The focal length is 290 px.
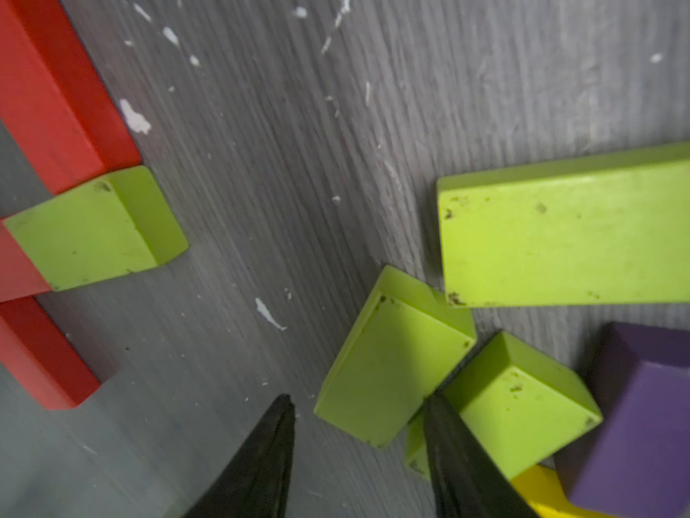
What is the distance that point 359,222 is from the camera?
0.291ft

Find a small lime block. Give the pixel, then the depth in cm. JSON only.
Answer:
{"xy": [394, 358], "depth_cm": 8.8}

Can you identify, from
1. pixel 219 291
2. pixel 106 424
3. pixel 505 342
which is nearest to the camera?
pixel 505 342

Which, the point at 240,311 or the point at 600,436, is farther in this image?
the point at 240,311

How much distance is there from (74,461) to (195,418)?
155mm

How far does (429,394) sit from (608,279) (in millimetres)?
56

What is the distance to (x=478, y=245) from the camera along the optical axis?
0.220 feet

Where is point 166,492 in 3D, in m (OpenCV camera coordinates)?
(-0.126, 0.154, 0.214)

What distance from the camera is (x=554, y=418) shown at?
83mm

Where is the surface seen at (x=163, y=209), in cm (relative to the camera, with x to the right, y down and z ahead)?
(-6.3, -1.6, 10.2)

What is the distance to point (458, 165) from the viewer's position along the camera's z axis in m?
0.074

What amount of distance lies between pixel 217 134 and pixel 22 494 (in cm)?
43.3

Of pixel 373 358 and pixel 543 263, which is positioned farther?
pixel 373 358

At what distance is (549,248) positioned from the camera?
2.48 inches

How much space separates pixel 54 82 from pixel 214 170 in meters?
0.044

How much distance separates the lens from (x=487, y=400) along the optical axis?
87 millimetres

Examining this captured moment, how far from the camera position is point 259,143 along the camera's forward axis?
0.086 m

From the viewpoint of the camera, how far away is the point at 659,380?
7.0 cm
